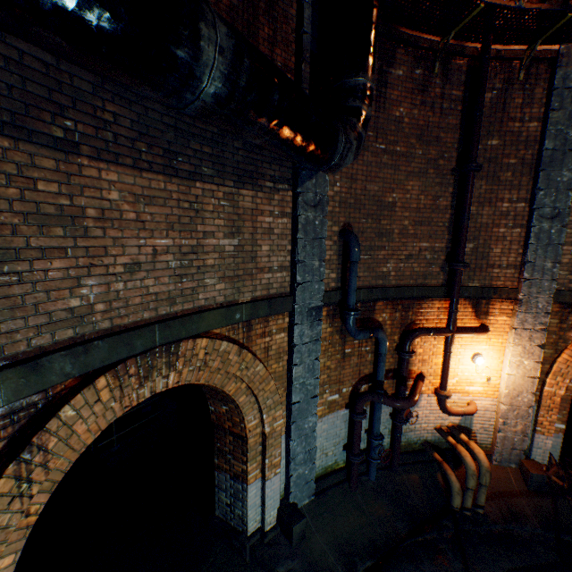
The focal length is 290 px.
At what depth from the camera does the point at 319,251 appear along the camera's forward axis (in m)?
5.18

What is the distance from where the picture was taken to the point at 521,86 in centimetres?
596

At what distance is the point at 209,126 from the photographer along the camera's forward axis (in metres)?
3.70

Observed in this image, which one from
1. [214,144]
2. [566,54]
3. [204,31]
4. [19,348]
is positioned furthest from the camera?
[566,54]

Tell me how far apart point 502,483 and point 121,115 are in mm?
10203

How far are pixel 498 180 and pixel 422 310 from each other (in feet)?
10.8

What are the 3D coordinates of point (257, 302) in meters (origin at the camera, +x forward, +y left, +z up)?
(4.59, 0.45, -0.27)

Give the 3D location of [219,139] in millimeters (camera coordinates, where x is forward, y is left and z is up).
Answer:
(3832, 892, 1958)

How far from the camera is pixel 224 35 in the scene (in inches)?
68.7

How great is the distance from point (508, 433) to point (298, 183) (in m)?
7.80

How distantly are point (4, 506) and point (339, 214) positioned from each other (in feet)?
18.2

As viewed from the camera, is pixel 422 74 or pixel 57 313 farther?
pixel 422 74

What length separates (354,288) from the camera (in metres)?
5.43

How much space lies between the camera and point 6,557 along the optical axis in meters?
2.34

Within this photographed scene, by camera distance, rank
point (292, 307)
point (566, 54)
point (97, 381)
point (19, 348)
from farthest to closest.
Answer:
point (566, 54), point (292, 307), point (97, 381), point (19, 348)

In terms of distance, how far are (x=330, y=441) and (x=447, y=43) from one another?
8395mm

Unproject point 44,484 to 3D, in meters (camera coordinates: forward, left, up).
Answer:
(2.56, 2.16, -1.78)

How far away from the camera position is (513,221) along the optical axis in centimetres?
641

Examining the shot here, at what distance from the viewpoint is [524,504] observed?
21.2 feet

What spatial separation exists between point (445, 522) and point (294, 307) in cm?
573

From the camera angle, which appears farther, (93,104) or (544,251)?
(544,251)

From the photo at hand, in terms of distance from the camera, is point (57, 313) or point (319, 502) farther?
point (319, 502)

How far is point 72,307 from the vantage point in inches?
104
